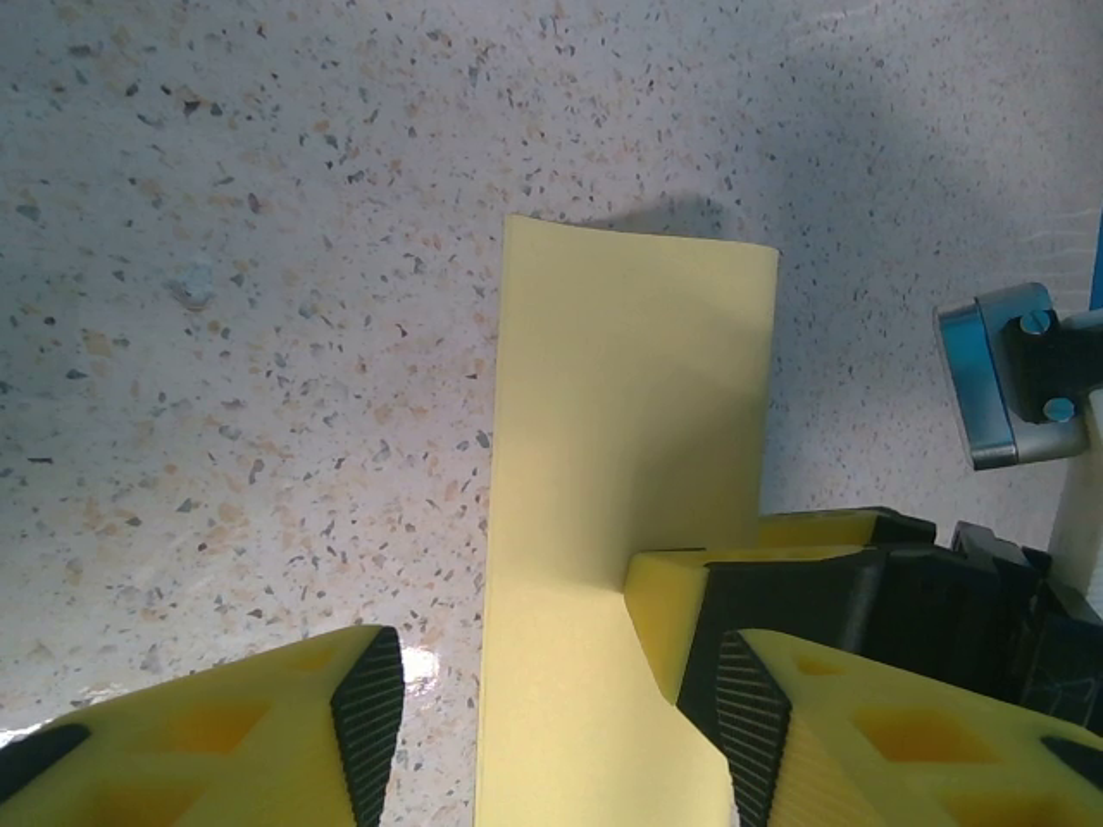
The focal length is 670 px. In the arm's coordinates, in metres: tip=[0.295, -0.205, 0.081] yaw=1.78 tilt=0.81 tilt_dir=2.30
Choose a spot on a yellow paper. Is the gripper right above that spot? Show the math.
Yellow paper: at (633, 336)
Spot straight below the gripper: (342, 544)
Gap right in the picture ≈ 0.087 m
Gap up in the picture ≈ 0.046 m
Picture right, in the arm's axes = (cos(yaw), sin(yaw)) = (cos(1.78), sin(1.78)) = (-0.208, 0.978)
Picture up, in the arm's axes = (-sin(yaw), cos(yaw)) = (-0.978, -0.208)
Move = gap right * picture right + gap up * picture up = 0.087 * (-0.208, 0.978) + 0.046 * (-0.978, -0.208) = (-0.063, 0.076) m
Target = tip + move = (0.295, -0.205) + (-0.063, 0.076) = (0.232, -0.129) m
Length of the move = sqrt((-0.063)^2 + 0.076^2) = 0.099 m
Lined up (within 0.02 m)? 0.099 >= 0.02, so no
